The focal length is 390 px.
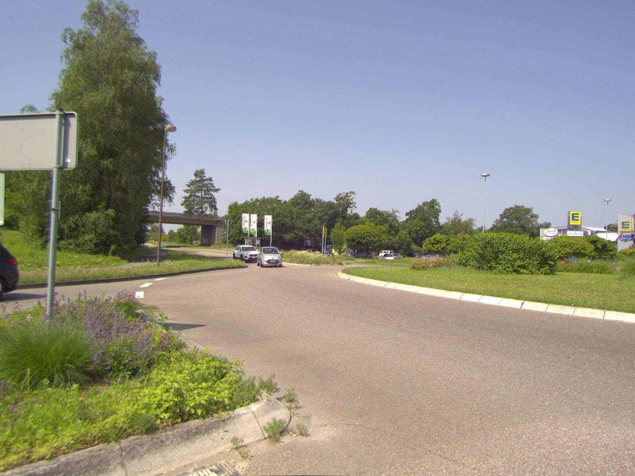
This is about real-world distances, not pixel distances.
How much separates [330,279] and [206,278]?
4544mm

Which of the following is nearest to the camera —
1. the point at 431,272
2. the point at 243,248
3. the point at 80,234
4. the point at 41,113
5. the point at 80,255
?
the point at 41,113

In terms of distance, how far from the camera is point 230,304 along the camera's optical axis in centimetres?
846

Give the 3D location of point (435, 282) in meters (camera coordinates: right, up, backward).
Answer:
(3.47, -1.25, -11.61)

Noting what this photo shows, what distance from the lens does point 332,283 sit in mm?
12746

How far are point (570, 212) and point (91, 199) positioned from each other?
62983 millimetres

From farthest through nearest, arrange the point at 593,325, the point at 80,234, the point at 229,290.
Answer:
the point at 80,234
the point at 229,290
the point at 593,325

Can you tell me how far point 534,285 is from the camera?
37.3ft

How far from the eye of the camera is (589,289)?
10.6 meters

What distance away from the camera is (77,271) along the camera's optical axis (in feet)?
44.9

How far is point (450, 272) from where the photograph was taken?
613 inches

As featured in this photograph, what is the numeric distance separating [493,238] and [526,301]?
8.62 m

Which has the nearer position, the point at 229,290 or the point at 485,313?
the point at 485,313

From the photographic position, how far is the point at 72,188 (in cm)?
2768

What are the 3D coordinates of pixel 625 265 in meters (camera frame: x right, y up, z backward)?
(11.04, -0.98, -14.42)

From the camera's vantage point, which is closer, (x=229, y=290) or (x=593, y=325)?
(x=593, y=325)

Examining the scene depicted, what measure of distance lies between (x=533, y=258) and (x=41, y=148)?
58.1ft

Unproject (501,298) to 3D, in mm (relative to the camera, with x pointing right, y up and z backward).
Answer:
(4412, -1412, -9532)

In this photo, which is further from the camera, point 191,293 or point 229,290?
point 229,290

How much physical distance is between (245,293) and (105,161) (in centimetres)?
2315

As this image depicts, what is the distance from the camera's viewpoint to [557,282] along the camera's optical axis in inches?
479

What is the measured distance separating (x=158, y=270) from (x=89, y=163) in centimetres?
1595

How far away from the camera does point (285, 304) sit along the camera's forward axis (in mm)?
8623
